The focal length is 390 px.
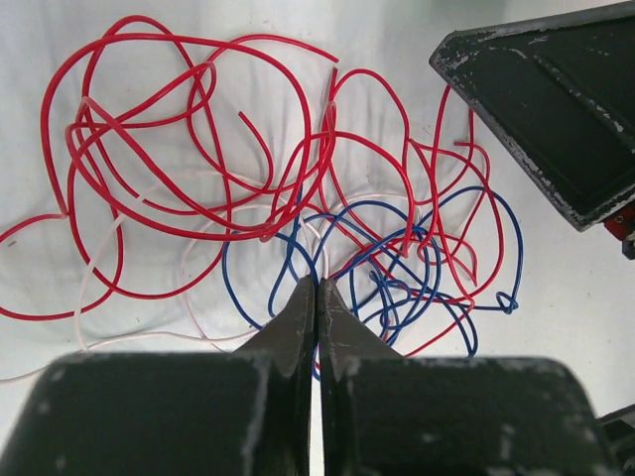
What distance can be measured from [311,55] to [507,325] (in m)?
0.22

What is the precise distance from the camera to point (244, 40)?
0.15m

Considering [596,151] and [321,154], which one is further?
[321,154]

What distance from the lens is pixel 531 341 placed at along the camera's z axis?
28.1 centimetres

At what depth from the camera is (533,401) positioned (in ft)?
0.10

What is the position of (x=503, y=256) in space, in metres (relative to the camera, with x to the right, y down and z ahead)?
(0.118, 0.011, 0.243)

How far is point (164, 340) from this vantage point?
17.8 cm

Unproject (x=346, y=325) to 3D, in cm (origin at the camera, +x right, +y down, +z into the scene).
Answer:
(0.7, 2.1, 9.3)

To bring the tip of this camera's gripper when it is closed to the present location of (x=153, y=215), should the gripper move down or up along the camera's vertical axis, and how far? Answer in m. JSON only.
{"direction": "up", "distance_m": 0.028}

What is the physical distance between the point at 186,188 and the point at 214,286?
48mm

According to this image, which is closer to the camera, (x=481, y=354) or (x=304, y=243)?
(x=304, y=243)

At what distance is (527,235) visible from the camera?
0.808 feet

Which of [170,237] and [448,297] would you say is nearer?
[170,237]

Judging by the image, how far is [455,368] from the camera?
0.104 ft

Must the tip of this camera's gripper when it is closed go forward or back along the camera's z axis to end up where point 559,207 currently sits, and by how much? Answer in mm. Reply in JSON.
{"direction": "back", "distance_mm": 38}

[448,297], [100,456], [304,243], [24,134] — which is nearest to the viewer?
[100,456]

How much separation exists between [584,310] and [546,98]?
246 millimetres

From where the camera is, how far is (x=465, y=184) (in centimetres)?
21.6

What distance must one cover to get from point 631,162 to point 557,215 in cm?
16.1

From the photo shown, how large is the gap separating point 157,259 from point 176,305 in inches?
0.96

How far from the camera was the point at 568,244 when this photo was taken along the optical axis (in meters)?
0.26

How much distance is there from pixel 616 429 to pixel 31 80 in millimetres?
512

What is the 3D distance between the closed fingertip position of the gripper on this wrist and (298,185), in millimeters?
47

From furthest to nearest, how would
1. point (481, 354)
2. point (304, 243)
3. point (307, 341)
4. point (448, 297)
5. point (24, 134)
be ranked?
point (481, 354), point (448, 297), point (304, 243), point (24, 134), point (307, 341)

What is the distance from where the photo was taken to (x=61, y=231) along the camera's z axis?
0.15m

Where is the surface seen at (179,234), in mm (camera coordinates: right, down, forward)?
(-57, -2, 155)

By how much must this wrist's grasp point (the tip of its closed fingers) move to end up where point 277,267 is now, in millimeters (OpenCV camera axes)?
(-19, -4, 39)
